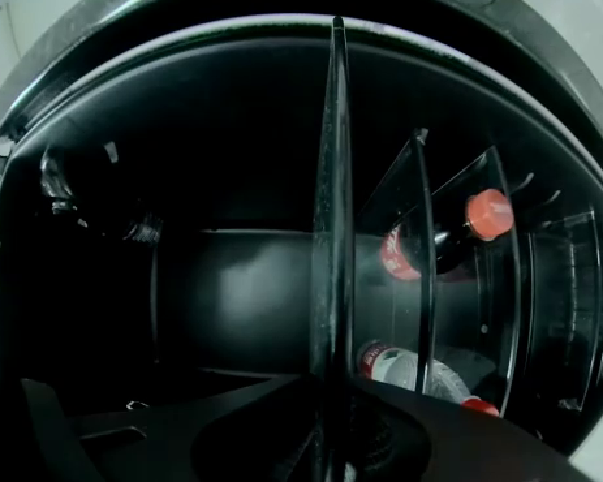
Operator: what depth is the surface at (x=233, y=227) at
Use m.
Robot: 0.392 meters, roughly.
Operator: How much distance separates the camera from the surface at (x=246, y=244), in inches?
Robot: It's roughly 15.3 inches from the lens.
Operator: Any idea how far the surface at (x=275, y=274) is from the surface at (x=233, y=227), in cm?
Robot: About 12.7 centimeters.
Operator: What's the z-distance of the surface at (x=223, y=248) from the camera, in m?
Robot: The surface at (x=223, y=248) sits about 0.389 meters away.
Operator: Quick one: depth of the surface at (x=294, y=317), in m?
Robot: 0.354 meters or so.
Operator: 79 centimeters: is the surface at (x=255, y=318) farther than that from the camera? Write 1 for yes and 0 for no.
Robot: 0
